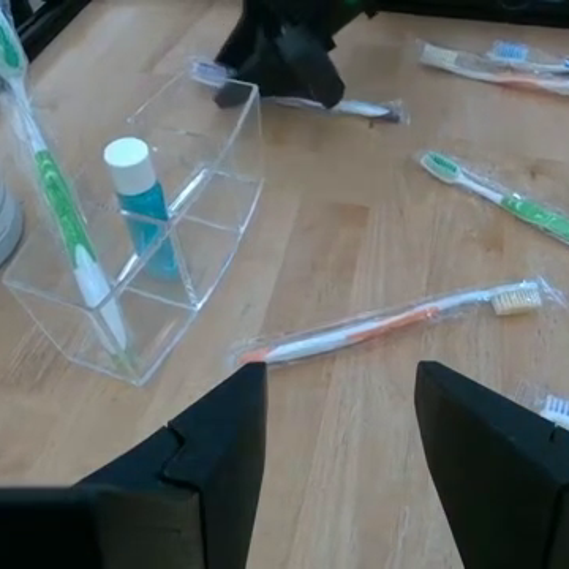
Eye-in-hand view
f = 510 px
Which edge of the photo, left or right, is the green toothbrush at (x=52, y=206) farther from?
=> right
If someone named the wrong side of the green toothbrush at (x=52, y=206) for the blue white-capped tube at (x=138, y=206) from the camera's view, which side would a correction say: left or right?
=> right
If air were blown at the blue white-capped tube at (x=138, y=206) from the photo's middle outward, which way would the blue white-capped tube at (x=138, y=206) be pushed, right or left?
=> left
